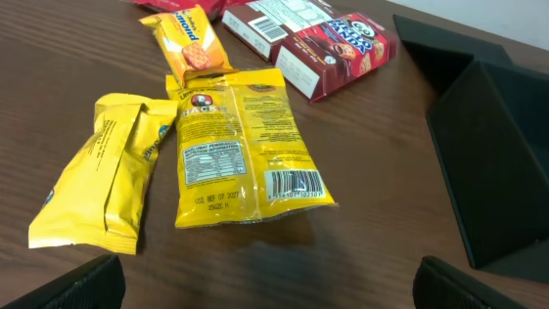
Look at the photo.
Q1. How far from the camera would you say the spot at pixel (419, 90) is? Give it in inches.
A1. 15.7 in

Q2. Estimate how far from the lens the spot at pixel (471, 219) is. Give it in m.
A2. 0.267 m

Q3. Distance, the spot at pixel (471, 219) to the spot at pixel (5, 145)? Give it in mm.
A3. 366 mm

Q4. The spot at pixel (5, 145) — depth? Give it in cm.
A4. 22.2 cm

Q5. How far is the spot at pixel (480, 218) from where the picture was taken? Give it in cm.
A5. 25.7 cm

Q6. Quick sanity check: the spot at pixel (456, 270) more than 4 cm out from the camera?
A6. yes

